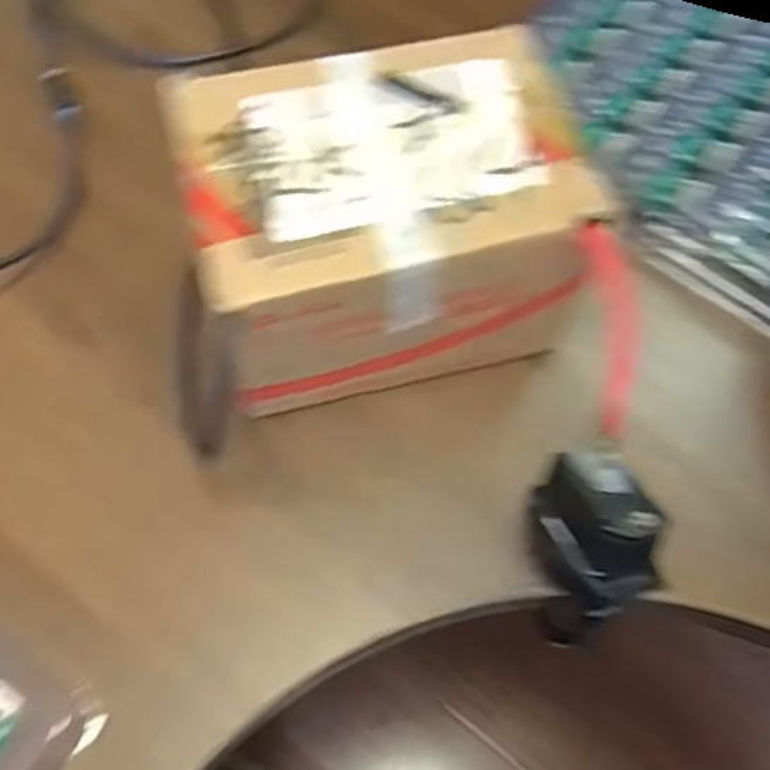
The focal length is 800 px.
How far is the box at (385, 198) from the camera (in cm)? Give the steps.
Edges: (196, 273), (606, 183)
Physical size ≈ 16.7 cm
Apparent size = √((606 - 196)² + (273 - 183)²) = 420 px
Distance from the camera = focal length · physical size / apparent size = 800 · 16.7 / 420 = 31.8 cm
